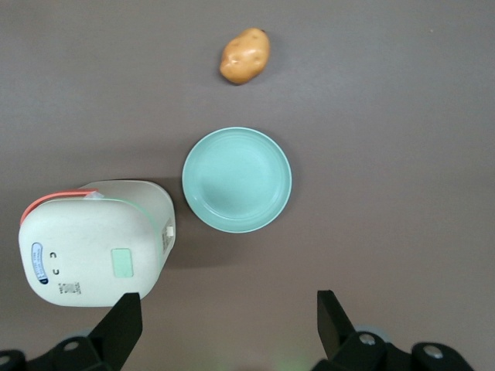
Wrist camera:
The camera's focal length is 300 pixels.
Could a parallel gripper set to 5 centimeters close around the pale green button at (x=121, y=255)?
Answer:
Yep
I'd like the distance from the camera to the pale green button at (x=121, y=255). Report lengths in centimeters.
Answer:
40.7 centimeters
